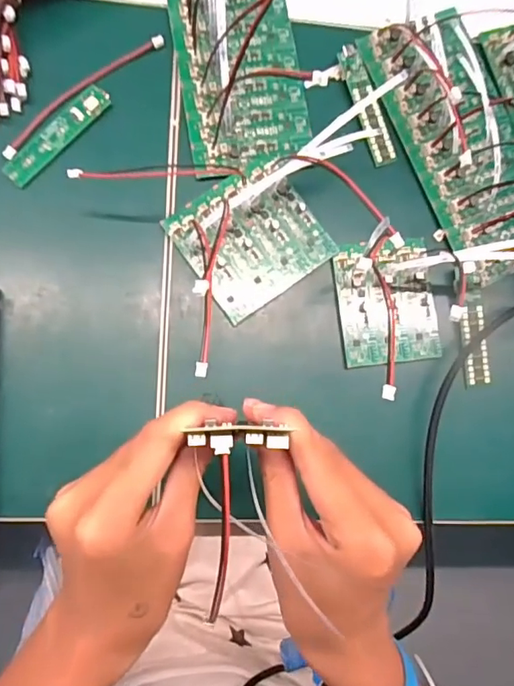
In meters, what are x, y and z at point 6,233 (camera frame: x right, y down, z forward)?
(-0.160, -0.070, 0.333)

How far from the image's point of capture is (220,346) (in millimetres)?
342

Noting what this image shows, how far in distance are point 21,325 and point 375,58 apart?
305 mm

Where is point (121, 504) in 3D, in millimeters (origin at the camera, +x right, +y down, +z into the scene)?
(-52, 62, 199)

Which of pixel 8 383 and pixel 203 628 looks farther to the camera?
pixel 203 628

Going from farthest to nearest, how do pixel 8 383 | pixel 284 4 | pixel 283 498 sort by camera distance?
1. pixel 284 4
2. pixel 8 383
3. pixel 283 498

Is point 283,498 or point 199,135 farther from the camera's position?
point 199,135

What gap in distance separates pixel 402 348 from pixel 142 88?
0.250 metres

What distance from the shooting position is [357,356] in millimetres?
346

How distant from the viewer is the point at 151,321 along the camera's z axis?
341 millimetres

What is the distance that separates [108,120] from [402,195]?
210 mm

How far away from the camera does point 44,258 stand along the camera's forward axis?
335 mm

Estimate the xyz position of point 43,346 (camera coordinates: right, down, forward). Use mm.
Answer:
(-135, 2, 328)

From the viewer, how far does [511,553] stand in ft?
3.718

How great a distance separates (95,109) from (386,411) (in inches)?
11.01

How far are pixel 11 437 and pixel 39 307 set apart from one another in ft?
0.271

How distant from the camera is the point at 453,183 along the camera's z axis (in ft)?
1.209

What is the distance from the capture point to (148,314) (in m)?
0.341

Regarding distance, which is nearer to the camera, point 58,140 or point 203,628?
point 58,140

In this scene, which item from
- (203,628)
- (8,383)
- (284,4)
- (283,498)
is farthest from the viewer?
(203,628)

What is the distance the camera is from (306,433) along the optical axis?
226 mm

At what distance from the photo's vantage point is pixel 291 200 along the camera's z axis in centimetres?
35.1

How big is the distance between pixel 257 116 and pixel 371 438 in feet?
0.761
